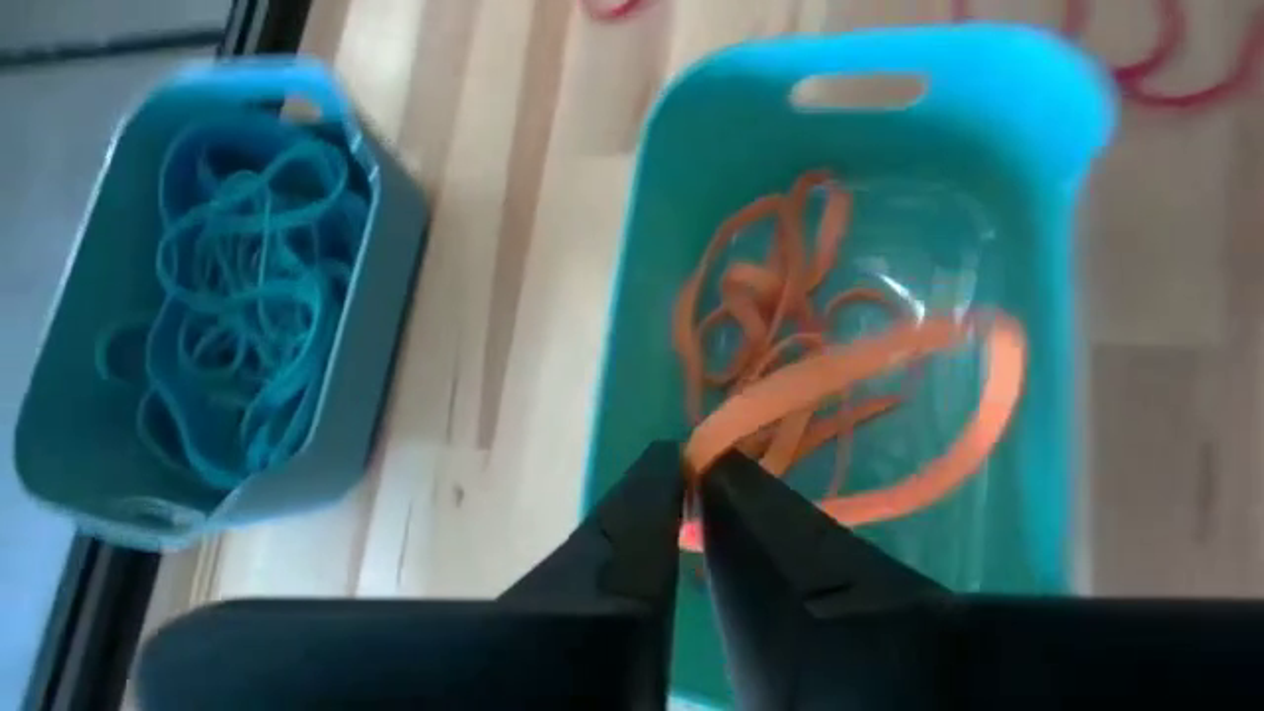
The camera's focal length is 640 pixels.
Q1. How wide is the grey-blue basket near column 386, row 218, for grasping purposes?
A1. 11.2 cm

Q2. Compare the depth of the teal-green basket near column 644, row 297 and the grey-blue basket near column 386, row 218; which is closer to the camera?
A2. The teal-green basket

